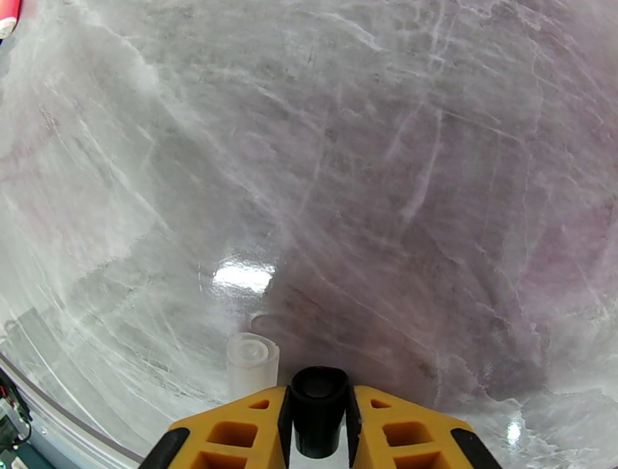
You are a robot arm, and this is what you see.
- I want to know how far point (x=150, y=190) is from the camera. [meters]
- Maybe 0.08 meters.
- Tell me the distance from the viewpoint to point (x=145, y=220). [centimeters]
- It's 9 centimeters away.
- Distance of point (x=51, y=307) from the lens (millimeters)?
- Roughly 117 millimeters.
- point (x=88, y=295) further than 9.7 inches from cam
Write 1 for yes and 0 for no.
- 0
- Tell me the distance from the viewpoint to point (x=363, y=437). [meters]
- Maybe 0.06 meters.
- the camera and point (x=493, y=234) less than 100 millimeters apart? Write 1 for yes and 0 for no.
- 1
